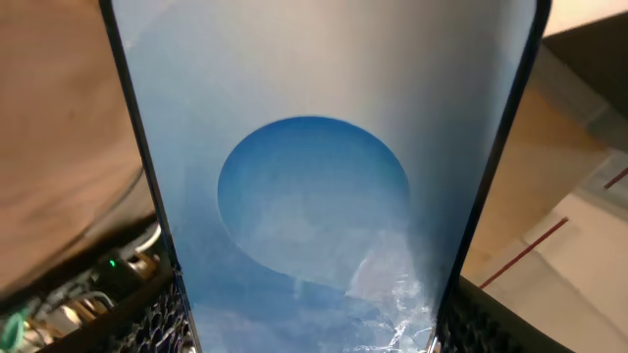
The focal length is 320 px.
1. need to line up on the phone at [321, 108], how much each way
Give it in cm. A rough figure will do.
0 to the right; 6 up
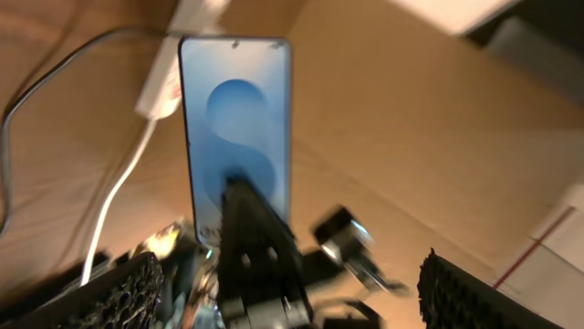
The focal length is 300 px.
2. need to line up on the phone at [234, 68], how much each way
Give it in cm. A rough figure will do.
4 to the left; 4 up
